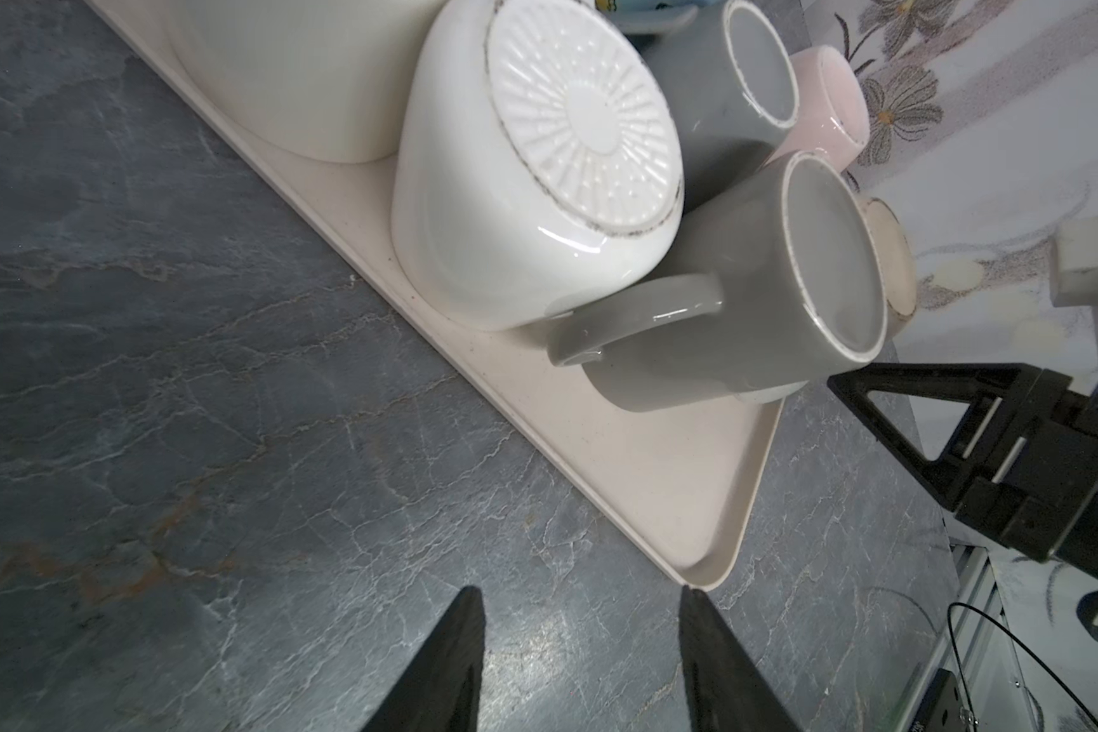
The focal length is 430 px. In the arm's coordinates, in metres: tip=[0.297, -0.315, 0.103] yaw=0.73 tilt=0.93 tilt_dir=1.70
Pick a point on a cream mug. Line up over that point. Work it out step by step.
Cream mug: at (299, 57)
Where the gripper would land: (442, 555)
Offset right in the picture ≈ -0.069 m
Offset up in the picture ≈ 0.139 m
Picture right, in the arm's axes = (cos(yaw), sin(yaw)) = (cos(0.73), sin(0.73)) = (0.745, 0.667)
Picture up, in the arm's axes = (-sin(yaw), cos(yaw)) = (-0.667, 0.745)
Move = offset right * picture right + offset up * picture up = -0.069 * (0.745, 0.667) + 0.139 * (-0.667, 0.745) = (-0.144, 0.058) m
New position = tip + move = (0.297, -0.315) + (-0.144, 0.058) = (0.153, -0.257) m
Distance to move = sqrt((-0.144)^2 + 0.058^2) = 0.155 m
Already lined up (within 0.02 m)? 0.155 >= 0.02, so no
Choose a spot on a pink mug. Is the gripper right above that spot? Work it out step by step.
Pink mug: at (832, 123)
Where the gripper would land: (442, 555)
Offset right in the picture ≈ 0.136 m
Offset up in the picture ≈ 0.180 m
Picture right, in the arm's axes = (cos(yaw), sin(yaw)) = (cos(0.73), sin(0.73)) = (0.745, 0.667)
Picture up, in the arm's axes = (-sin(yaw), cos(yaw)) = (-0.667, 0.745)
Move = offset right * picture right + offset up * picture up = 0.136 * (0.745, 0.667) + 0.180 * (-0.667, 0.745) = (-0.019, 0.225) m
New position = tip + move = (0.297, -0.315) + (-0.019, 0.225) = (0.278, -0.090) m
Distance to move = sqrt((-0.019)^2 + 0.225^2) = 0.226 m
Lined up (within 0.02 m)? 0.226 >= 0.02, so no
